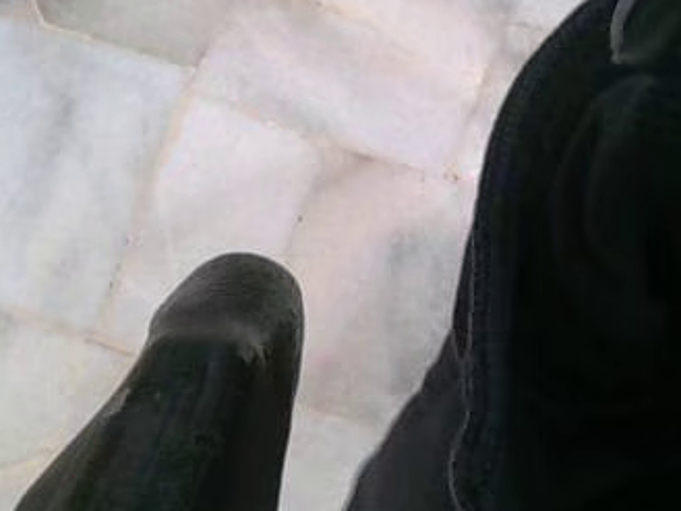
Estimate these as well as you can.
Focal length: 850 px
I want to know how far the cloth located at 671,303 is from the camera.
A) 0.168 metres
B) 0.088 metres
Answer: B
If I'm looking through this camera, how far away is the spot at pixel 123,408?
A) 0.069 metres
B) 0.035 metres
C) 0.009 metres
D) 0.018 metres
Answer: A
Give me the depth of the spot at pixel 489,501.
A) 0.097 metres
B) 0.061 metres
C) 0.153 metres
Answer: A
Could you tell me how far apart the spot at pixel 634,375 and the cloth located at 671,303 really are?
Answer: 0.011 metres
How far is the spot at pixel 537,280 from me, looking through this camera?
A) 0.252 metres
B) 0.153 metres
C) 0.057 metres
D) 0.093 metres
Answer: D
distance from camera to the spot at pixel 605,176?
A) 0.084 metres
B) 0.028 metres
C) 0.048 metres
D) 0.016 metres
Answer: A
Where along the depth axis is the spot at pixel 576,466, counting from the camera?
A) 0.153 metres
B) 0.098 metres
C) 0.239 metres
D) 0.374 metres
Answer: B
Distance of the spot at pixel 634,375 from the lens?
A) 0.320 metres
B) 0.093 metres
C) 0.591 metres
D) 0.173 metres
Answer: B
